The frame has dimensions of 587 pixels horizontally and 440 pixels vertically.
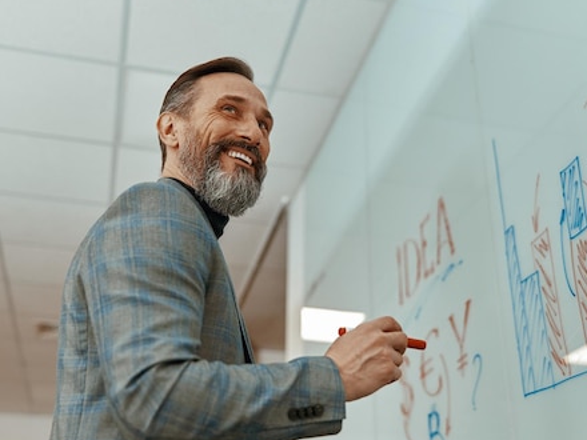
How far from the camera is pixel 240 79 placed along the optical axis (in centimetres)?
124

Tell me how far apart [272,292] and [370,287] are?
2410 millimetres

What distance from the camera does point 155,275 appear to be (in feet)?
2.86

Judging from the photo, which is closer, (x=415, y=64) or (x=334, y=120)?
(x=415, y=64)

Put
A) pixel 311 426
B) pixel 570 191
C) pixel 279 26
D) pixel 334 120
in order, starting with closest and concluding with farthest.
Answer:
pixel 311 426 → pixel 570 191 → pixel 279 26 → pixel 334 120

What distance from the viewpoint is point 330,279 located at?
2827mm

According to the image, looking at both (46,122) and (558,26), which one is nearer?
(558,26)

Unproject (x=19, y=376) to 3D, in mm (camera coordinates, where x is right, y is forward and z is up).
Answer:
(-2177, 6295, -1247)

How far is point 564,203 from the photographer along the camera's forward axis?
129 centimetres

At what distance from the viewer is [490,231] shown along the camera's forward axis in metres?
1.57

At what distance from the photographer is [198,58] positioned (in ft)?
9.08

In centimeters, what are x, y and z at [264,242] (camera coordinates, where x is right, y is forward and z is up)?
(-15, 410, -12)

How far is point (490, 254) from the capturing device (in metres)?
1.56

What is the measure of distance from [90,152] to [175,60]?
755mm

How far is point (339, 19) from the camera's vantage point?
2.60 m

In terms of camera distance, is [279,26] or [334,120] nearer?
[279,26]

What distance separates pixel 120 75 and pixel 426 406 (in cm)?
170

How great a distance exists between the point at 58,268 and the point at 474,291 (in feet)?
10.7

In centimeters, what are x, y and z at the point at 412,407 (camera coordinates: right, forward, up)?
(29, 189, -46)

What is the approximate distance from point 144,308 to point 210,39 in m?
1.98

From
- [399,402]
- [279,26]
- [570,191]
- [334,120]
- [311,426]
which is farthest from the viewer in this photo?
[334,120]

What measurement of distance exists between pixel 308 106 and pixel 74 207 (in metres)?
1.38

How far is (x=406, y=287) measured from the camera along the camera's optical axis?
2032 mm
